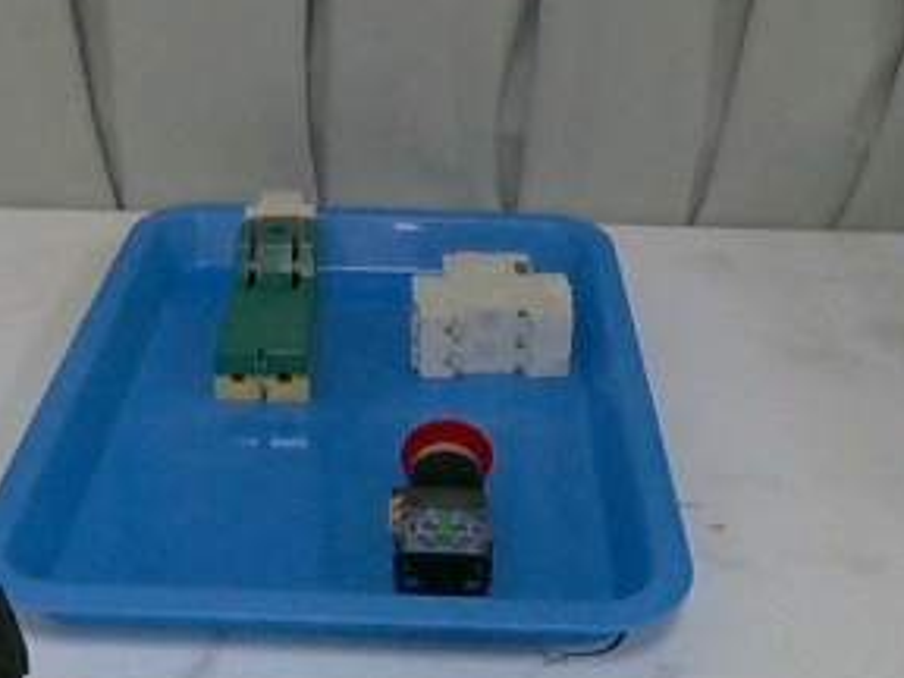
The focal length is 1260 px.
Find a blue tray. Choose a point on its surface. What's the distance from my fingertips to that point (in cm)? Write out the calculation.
Where the fingertips would meet: pixel (501, 606), depth ≈ 10.2 cm
Blue tray: pixel (158, 503), depth ≈ 52.7 cm
Ahead = object depth - fingertip depth = 52.7 - 10.2 = 42.5 cm
Right of the fingertips ≈ -10.7 cm
Down from the fingertips ≈ 4.7 cm
Total distance = √(ahead² + right² + down²) = √(42.5² + (-10.7)² + 4.7²) = 44.1 cm
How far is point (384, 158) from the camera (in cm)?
72.8
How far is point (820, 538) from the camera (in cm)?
51.6
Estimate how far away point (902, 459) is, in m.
0.564
